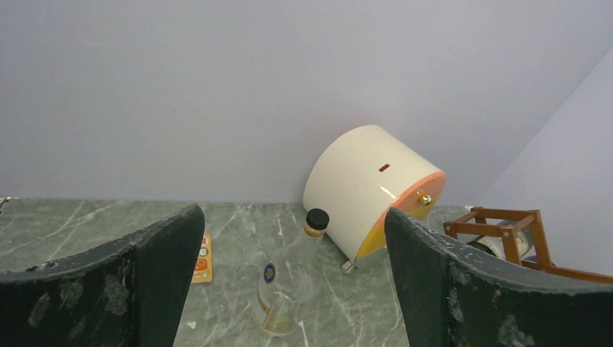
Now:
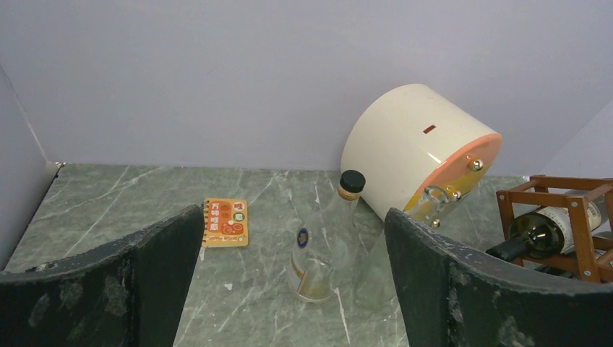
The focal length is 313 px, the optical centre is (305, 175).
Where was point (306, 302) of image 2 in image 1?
[271, 336]
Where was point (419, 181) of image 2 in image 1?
[376, 216]
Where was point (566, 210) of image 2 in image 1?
[500, 239]
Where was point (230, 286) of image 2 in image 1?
[193, 325]
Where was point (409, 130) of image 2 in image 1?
[366, 168]
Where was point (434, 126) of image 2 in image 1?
[388, 165]
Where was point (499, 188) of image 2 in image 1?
[446, 218]
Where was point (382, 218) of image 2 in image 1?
[343, 249]
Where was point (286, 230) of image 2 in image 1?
[250, 264]
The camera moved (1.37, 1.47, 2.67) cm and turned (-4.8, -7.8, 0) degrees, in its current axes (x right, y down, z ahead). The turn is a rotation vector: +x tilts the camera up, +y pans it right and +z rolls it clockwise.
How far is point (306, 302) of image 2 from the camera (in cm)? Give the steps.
In image 1: (271, 336)
Lens distortion: small
Without the rotation = (271, 336) rotated by (4.8, 7.8, 0) degrees = (314, 303)
Disparity in x = 314 − 306 = 8 px, too small to triangulate
Estimated depth ≈ 50.3 cm
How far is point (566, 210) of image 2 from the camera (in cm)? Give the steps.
In image 1: (500, 239)
Lens distortion: small
Without the rotation = (500, 239) rotated by (4.8, 7.8, 0) degrees = (562, 217)
Disparity in y = 217 − 210 = 7 px, too small to triangulate
Estimated depth ≈ 47.2 cm
